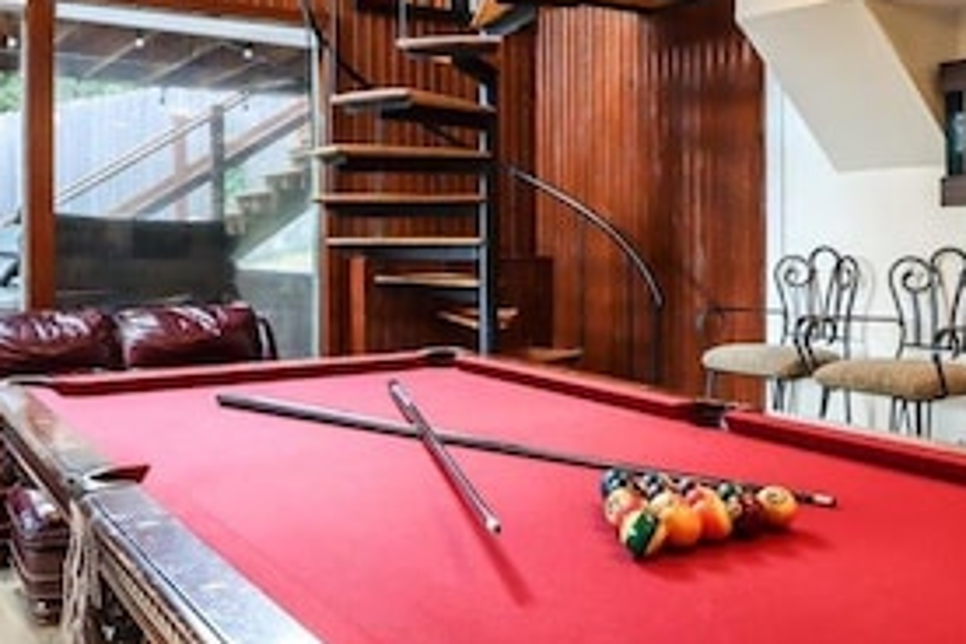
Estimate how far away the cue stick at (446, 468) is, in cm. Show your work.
Edges: (388, 383), (501, 534)
Physical size ~ 35.2 cm
Size in the image = sqrt((501 - 388)**2 + (534 - 383)**2) = 189 px
Focal length ~ 1040 px
Distance from the camera = focal length * physical size / size in the image = 1040 * 35.2 / 189 = 193.7 cm
